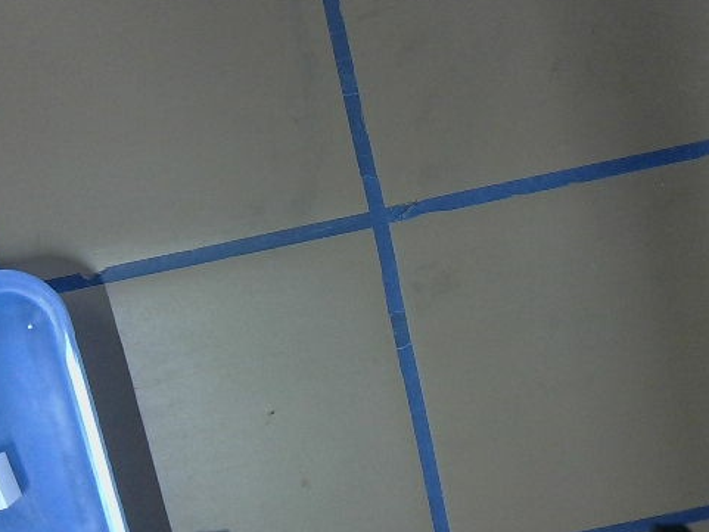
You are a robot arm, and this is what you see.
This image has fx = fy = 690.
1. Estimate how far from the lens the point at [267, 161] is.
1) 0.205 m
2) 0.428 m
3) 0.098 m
2)
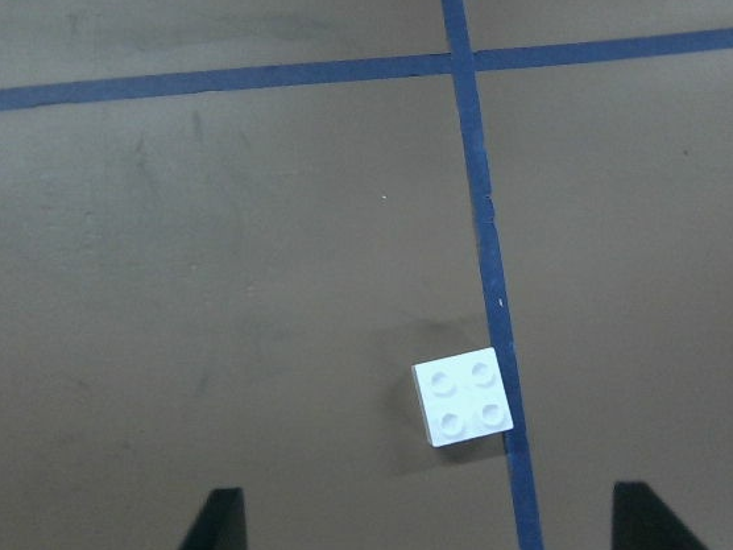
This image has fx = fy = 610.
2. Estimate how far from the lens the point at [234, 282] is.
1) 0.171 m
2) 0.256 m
2)
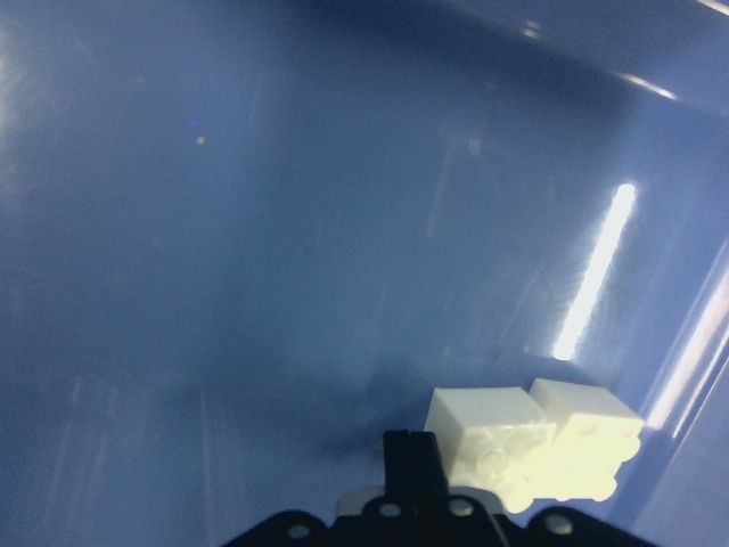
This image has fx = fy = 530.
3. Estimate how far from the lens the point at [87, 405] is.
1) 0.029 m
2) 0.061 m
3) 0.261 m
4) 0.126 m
4)
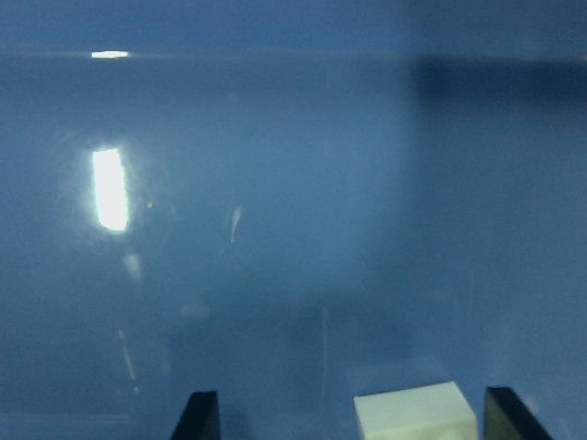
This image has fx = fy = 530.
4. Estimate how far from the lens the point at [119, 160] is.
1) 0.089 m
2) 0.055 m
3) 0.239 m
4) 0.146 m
4)
